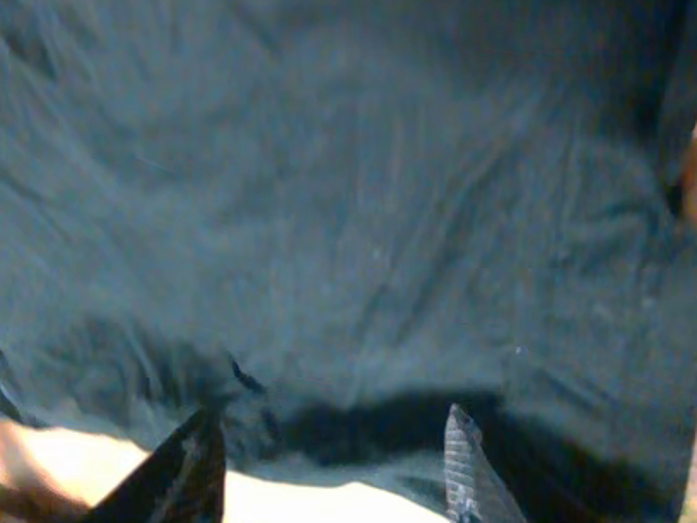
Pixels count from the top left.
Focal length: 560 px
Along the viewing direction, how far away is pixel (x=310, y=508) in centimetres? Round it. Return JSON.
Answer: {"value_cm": 28}
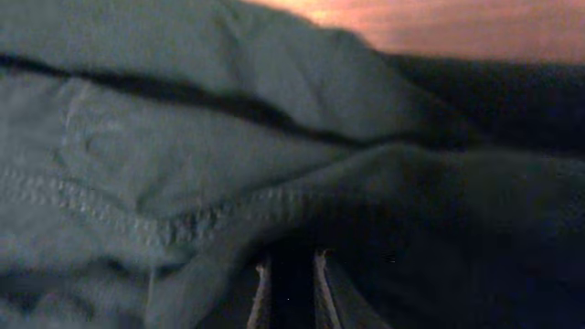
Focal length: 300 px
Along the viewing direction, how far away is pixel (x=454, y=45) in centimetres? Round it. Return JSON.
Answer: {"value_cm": 11}
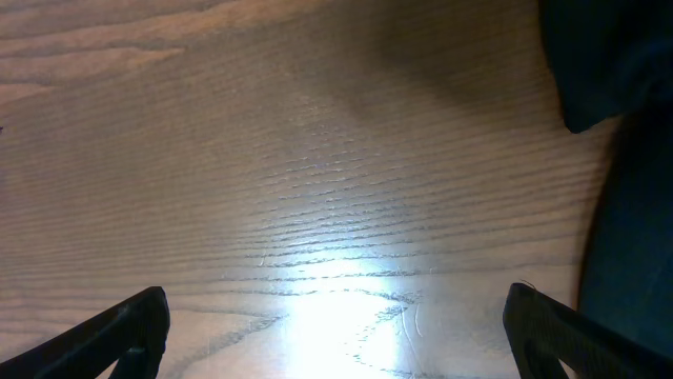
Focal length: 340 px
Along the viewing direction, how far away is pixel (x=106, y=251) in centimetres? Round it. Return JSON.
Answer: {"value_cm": 25}
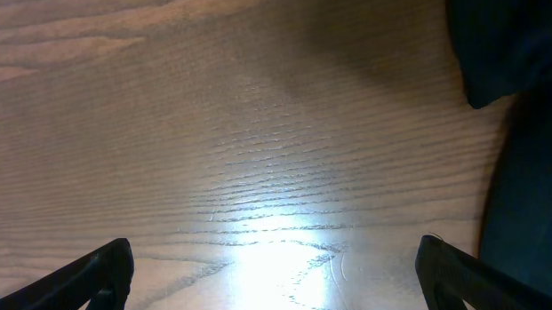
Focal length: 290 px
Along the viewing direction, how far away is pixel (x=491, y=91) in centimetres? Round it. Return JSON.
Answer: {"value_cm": 16}
